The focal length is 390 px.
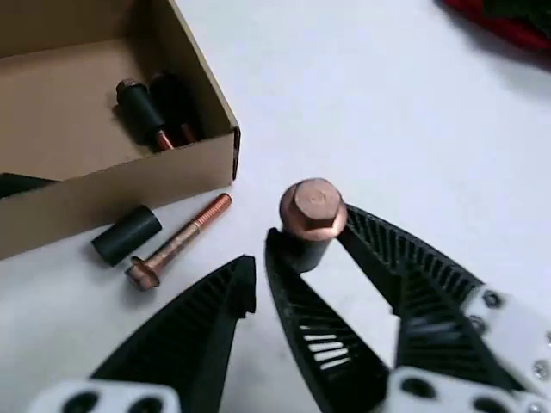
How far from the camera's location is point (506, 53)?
382 mm

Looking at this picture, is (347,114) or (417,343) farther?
(347,114)

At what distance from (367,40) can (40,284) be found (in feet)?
1.086

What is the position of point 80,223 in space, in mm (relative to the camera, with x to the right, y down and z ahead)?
(-111, 9, 222)

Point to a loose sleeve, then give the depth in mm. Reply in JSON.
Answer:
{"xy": [126, 235], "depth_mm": 221}

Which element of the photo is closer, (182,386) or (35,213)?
(182,386)

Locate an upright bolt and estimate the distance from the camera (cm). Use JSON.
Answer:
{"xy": [312, 206], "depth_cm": 12.5}

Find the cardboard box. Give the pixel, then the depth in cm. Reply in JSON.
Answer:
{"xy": [130, 194], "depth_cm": 22.3}

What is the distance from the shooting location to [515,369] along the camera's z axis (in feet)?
0.365

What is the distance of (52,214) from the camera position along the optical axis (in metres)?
0.205

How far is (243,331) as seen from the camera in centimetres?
21.6

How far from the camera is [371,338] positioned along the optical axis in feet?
0.744

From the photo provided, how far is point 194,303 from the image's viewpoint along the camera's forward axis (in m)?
0.106

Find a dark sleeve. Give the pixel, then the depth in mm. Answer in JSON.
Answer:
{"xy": [303, 253], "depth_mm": 138}

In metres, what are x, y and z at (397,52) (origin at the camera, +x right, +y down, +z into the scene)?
(0.113, -0.143, 0.363)

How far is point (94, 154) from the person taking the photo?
26.2 cm

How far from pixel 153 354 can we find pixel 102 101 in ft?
0.816

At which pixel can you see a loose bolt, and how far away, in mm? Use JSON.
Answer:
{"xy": [182, 237], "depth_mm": 234}

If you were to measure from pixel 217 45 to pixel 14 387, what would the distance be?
283 mm

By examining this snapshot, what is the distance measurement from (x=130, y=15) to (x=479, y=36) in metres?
0.330

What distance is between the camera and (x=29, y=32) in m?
0.280

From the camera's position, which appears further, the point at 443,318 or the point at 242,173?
the point at 242,173
